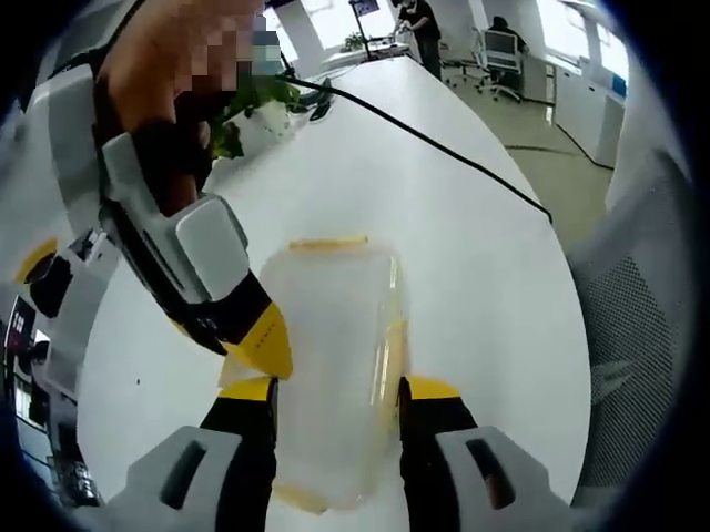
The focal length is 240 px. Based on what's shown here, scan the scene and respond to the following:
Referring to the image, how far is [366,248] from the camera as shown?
257 mm

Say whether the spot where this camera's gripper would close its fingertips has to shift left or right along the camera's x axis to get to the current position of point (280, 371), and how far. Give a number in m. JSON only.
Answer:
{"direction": "left", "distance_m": 0.028}

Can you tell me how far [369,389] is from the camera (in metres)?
0.177

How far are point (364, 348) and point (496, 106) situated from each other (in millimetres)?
3037

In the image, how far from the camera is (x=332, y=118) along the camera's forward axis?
52.4cm

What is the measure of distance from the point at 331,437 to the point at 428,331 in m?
0.125

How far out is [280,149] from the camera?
50.4cm

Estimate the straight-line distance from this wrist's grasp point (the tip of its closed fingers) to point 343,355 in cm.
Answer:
8.1

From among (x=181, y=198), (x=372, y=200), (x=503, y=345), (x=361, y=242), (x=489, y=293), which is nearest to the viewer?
(x=181, y=198)

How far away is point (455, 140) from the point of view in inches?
12.79

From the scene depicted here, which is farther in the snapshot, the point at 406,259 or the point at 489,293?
the point at 406,259

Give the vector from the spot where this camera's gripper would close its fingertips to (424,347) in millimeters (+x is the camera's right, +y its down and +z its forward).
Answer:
(64, 15, 59)

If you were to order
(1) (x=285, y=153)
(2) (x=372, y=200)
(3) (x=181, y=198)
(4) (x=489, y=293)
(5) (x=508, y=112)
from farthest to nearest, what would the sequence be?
(5) (x=508, y=112) > (1) (x=285, y=153) > (2) (x=372, y=200) > (4) (x=489, y=293) > (3) (x=181, y=198)

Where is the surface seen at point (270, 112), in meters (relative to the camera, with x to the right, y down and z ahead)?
(-0.199, -0.384, 0.458)

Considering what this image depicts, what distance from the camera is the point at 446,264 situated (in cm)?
21.7

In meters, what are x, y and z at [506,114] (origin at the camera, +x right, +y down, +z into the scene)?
(1.673, -1.666, 1.701)

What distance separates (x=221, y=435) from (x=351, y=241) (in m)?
0.240

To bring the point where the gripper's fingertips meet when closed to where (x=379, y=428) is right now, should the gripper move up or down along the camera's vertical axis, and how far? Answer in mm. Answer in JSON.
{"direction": "down", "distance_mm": 78}

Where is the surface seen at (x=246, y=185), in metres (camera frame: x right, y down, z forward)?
(-0.226, -0.180, 0.449)

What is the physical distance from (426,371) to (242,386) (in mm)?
145

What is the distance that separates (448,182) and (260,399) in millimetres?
307

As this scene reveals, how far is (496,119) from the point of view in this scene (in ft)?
5.531

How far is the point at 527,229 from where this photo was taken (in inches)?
8.03

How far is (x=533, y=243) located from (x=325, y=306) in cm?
23.3

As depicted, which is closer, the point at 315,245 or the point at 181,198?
the point at 181,198

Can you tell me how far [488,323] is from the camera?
17.4 centimetres
